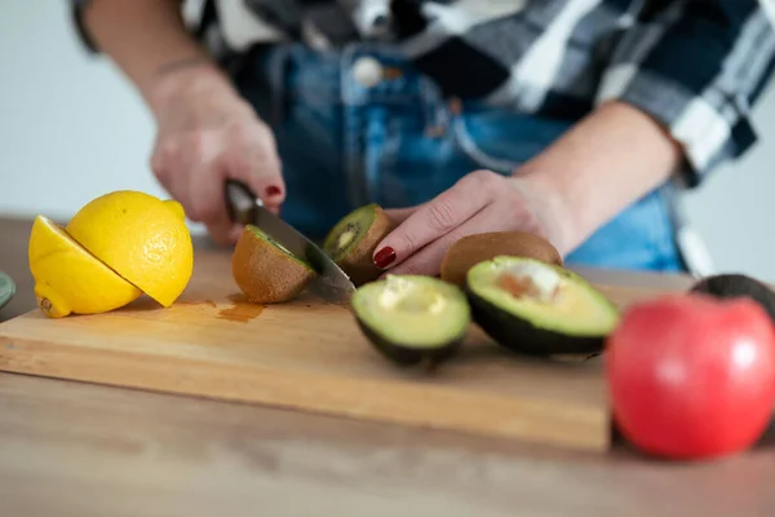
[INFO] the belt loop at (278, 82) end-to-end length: 60 mm.
